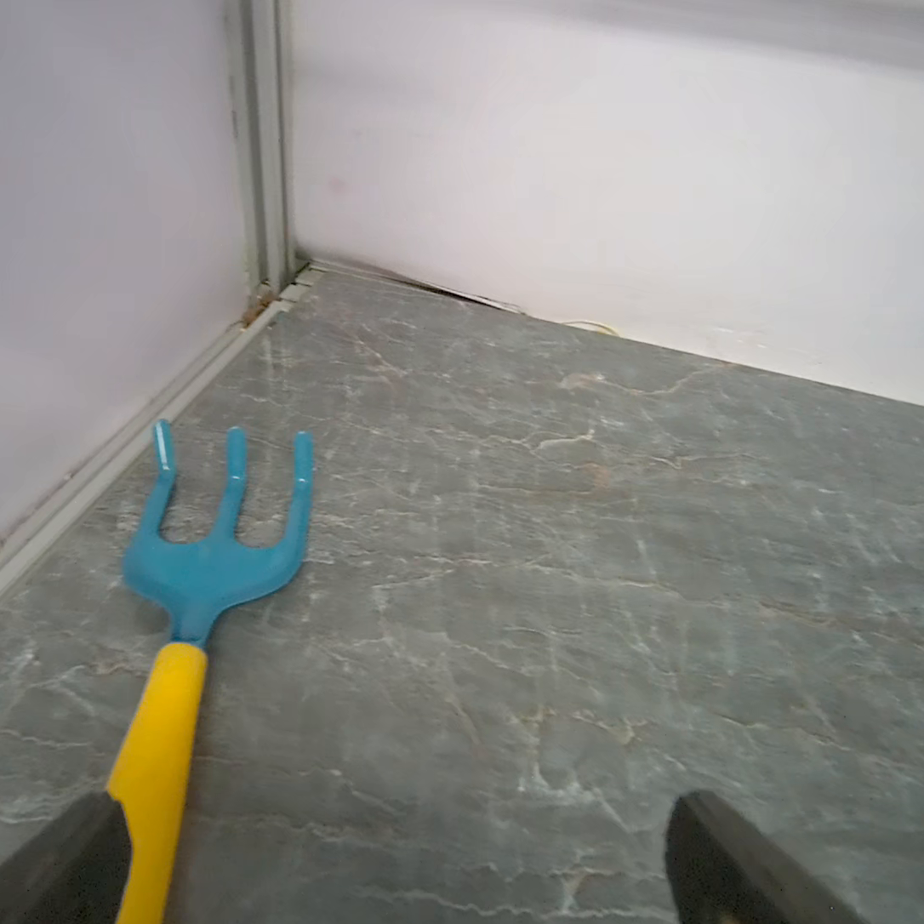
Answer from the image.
> Would moving the gripper 6 centimeters in its pointing direction leave it still before the blue rake at pixel [216, 561]?
yes
> What lateral correction lines the TCP up with the blue rake at pixel [216, 561]? Measure in centimetres.
left by 6.9
